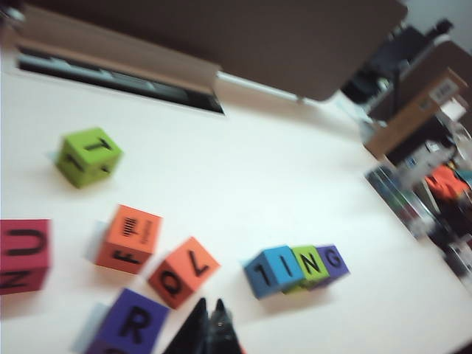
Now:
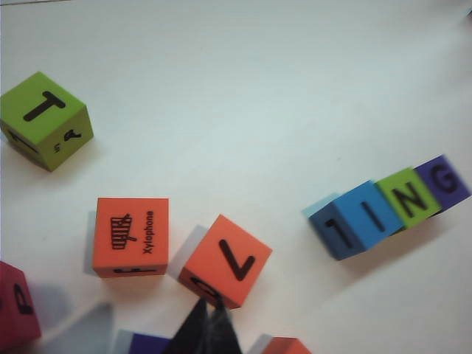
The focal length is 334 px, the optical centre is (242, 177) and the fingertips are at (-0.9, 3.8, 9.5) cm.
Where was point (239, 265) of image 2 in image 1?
[198, 268]
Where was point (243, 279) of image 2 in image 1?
[198, 276]
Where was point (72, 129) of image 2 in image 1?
[106, 166]
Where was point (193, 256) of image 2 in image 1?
[170, 255]
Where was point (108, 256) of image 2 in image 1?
[119, 238]
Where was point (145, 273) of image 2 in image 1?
[127, 266]
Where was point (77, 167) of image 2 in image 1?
[96, 191]
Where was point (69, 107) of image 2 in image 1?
[114, 151]
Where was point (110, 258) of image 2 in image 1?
[120, 240]
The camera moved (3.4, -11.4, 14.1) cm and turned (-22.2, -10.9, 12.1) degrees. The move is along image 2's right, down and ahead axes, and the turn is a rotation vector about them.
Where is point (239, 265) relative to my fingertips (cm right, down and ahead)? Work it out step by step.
In image 1: (198, 268)
Lens distortion: small
Without the rotation = (198, 268) rotated by (22.2, 10.9, -12.1) degrees = (268, 137)
Disparity in y = 137 - 265 = -128 px
Pixels from centre = 137 - 177 = -40 px
Depth = (focal length × move down - pixels from centre × move ahead) / disparity = (334 × (-11.4) - (-40) × 14.1) / (-128) = (-3807.6 - (-564)) / (-128) = -3243.6 / (-128) = 25.3 cm
Right of the camera = (x - centre x) × depth / focal length = (239 - 242) × 25.3 / 334 = -0.2 cm
Down from the camera = (y - centre y) × depth / focal length = (265 - 177) × 25.3 / 334 = 6.7 cm
From the fingertips = (right, down, depth) - fingertips = (-0.2, 6.7, 25.3) - (-0.9, 3.8, 9.5) = (0.7, 2.9, 15.8) cm
Between the fingers? no
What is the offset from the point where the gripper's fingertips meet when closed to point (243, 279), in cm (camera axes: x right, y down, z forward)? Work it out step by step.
In image 1: (198, 276)
Lens distortion: small
Without the rotation = (198, 276) rotated by (22.2, 10.9, -12.1) degrees = (270, 144)
Disparity in y = 144 - 279 = -135 px
Pixels from centre = 144 - 177 = -33 px
Depth = (focal length × move down - pixels from centre × move ahead) / disparity = (334 × (-11.4) - (-33) × 14.1) / (-135) = (-3807.6 - (-465.3)) / (-135) = -3342.3 / (-135) = 24.8 cm
Right of the camera = (x - centre x) × depth / focal length = (243 - 242) × 24.8 / 334 = 0.1 cm
Down from the camera = (y - centre y) × depth / focal length = (279 - 177) × 24.8 / 334 = 7.6 cm
From the fingertips = (right, down, depth) - fingertips = (0.1, 7.6, 24.8) - (-0.9, 3.8, 9.5) = (1.0, 3.8, 15.3) cm
Between the fingers? no
